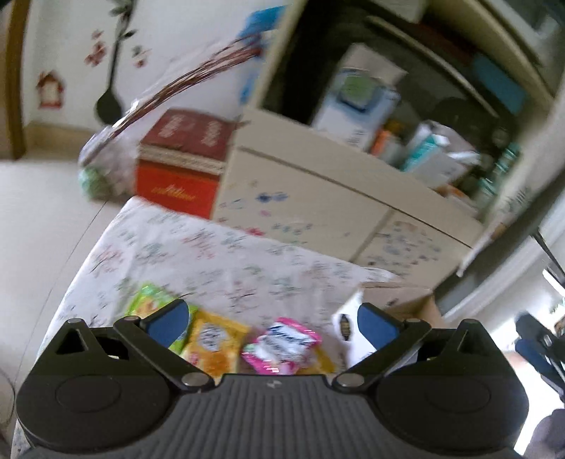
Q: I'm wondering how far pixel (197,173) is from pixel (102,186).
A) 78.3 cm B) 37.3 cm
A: B) 37.3 cm
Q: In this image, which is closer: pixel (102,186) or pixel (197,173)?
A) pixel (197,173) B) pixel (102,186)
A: A) pixel (197,173)
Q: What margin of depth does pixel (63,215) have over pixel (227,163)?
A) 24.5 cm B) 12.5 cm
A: A) 24.5 cm
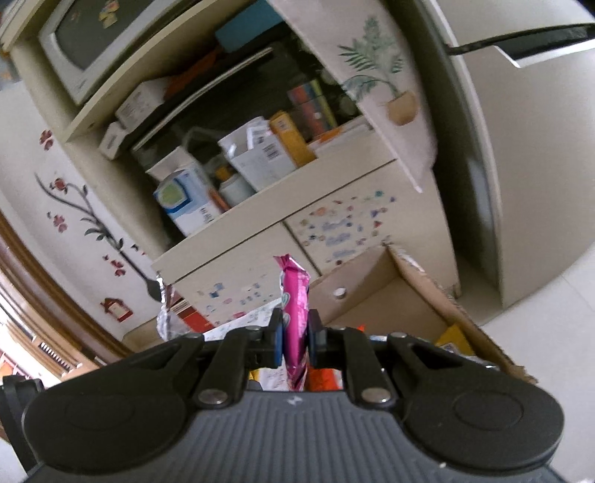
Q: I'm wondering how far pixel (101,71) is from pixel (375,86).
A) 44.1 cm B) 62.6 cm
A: A) 44.1 cm
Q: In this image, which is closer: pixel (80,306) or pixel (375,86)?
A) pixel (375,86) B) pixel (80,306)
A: A) pixel (375,86)
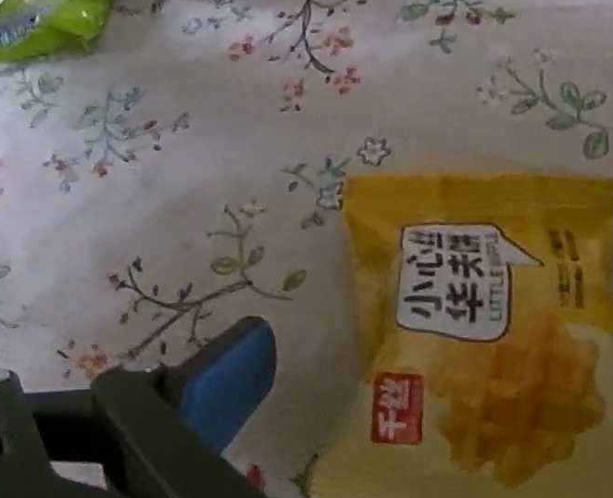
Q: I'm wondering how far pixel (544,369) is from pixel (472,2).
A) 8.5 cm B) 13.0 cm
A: B) 13.0 cm
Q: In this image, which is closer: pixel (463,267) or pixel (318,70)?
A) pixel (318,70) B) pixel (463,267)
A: B) pixel (463,267)
